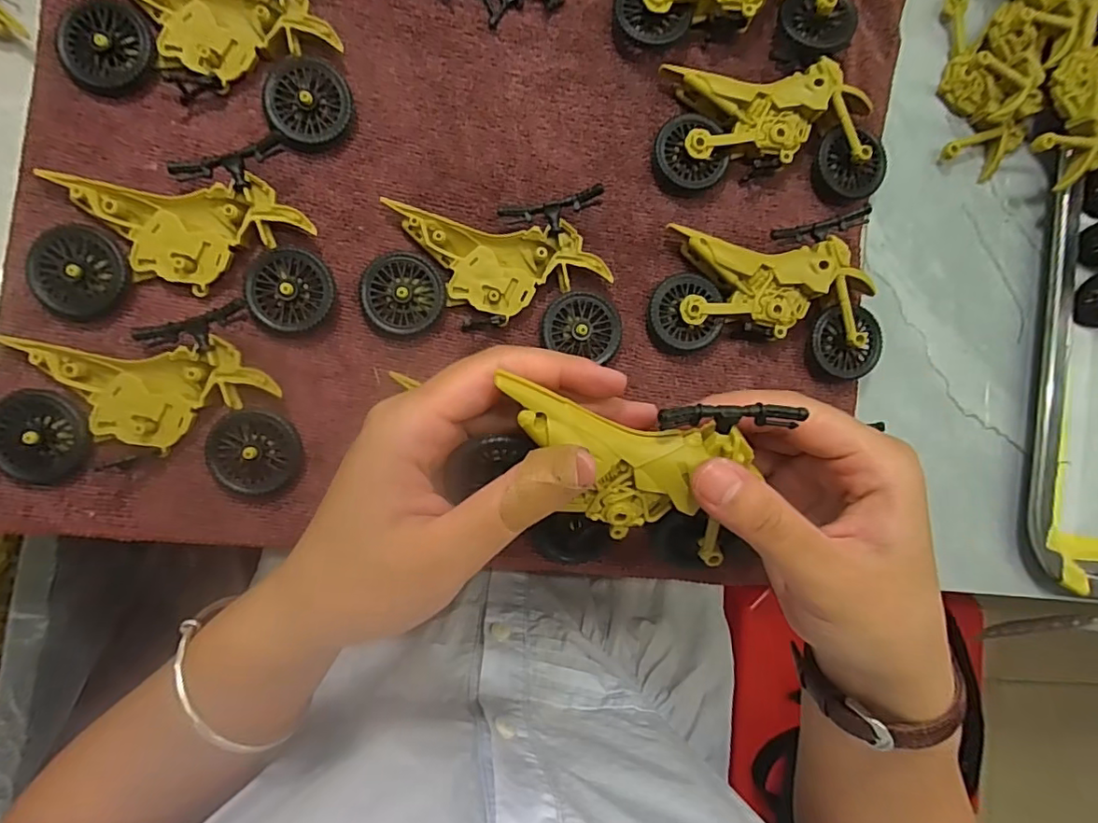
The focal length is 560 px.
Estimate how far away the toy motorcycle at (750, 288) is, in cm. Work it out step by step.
Edges: (646, 322), (878, 322)
Physical size ≈ 11.4 cm
Apparent size = 878 − 646 = 232 px
Distance from the camera = focal length × physical size / apparent size = 560 × 11.4 / 232 = 27.5 cm
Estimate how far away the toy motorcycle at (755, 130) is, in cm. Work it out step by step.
Edges: (654, 143), (886, 155)
Physical size ≈ 11.5 cm
Apparent size = √((886 − 654)² + (155 − 143)²) = 232 px
Distance from the camera = focal length × physical size / apparent size = 560 × 11.5 / 232 = 27.8 cm
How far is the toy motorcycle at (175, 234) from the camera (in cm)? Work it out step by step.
Edges: (33, 172), (316, 236)
Physical size ≈ 12.4 cm
Apparent size = √((316 − 33)² + (236 − 172)²) = 290 px
Distance from the camera = focal length × physical size / apparent size = 560 × 12.4 / 290 = 23.9 cm
